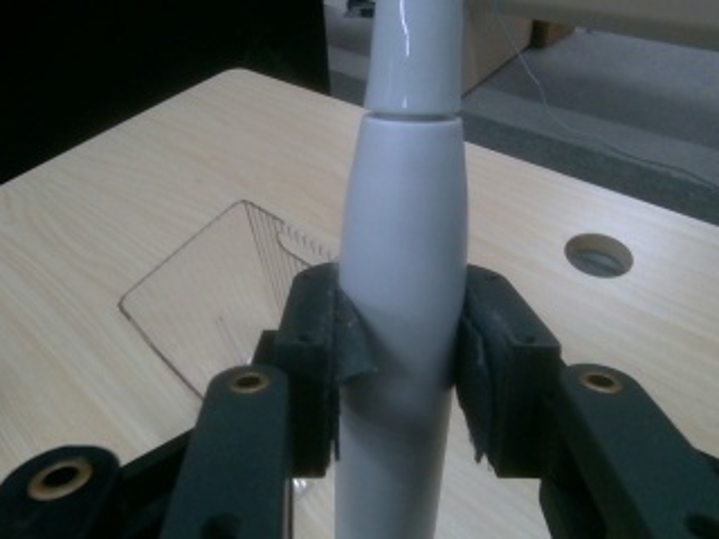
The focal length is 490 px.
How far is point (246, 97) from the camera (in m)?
0.619
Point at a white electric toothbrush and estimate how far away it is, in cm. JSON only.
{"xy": [403, 259], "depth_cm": 8.5}
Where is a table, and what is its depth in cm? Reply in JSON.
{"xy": [43, 259], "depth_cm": 44.1}
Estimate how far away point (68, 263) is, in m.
0.435
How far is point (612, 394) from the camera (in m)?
0.067
